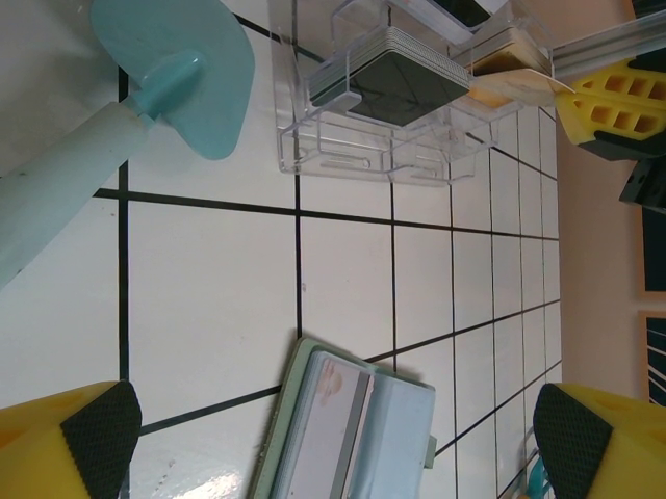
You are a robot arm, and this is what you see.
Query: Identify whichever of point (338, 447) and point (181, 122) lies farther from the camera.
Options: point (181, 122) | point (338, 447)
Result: point (338, 447)
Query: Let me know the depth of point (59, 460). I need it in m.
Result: 0.07 metres
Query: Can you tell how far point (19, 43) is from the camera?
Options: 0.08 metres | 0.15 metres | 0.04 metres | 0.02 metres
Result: 0.15 metres
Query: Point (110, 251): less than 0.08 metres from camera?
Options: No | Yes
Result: No
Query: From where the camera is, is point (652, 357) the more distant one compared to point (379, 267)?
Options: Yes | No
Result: Yes
